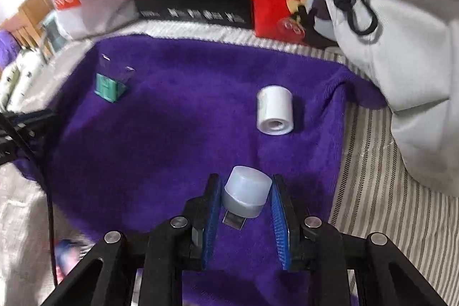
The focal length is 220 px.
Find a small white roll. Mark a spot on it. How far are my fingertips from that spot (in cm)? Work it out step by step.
Where the fingertips would meet: at (247, 184), depth ≈ 12.9 cm
Small white roll: at (274, 99), depth ≈ 17.4 cm
Forward = object depth - fingertip depth = 17.4 - 12.9 = 4.5 cm
Right of the fingertips ≈ 2.1 cm
Down from the fingertips ≈ -5.6 cm
Total distance = √(forward² + right² + down²) = √(4.5² + 2.1² + (-5.6)²) = 7.5 cm
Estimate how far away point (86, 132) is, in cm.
20.8
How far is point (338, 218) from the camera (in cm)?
15.0
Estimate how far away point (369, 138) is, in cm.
18.2
